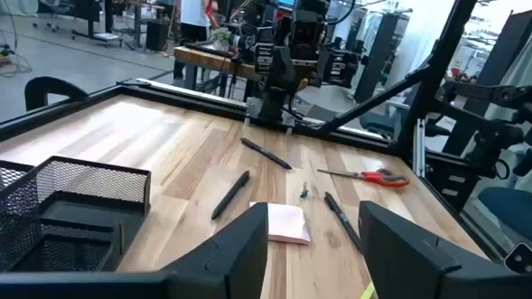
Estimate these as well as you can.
1. Would the organizer at (77, 197) be on the right or left hand side of a person facing the camera head-on?
Right
2. If the wrist turned the camera away from the organizer at (77, 197), would it be turning right or left?
Right
3. Scanning the gripper left-to-right across the camera view, does it line up with the black pen at (244, 179) after or before crossing where it is now?
Before
